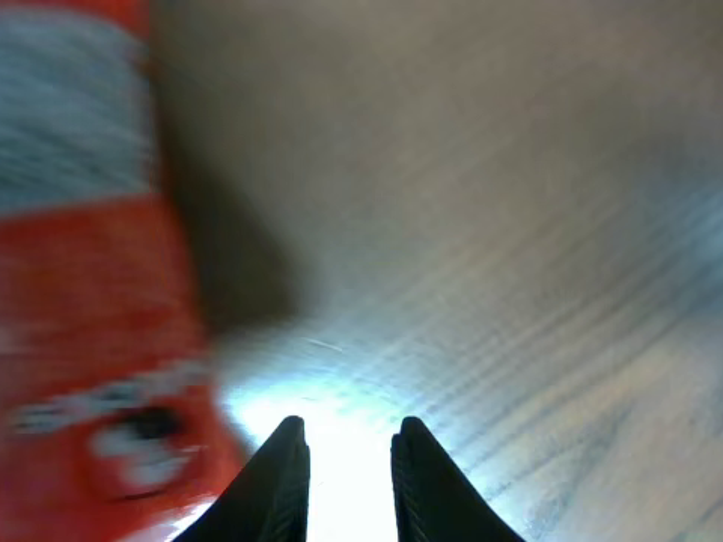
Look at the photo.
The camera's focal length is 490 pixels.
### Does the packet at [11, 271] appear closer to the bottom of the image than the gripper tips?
No.

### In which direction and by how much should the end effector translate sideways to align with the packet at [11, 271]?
The sideways correction needed to align the end effector with the packet at [11, 271] is 5.7 cm to the left.

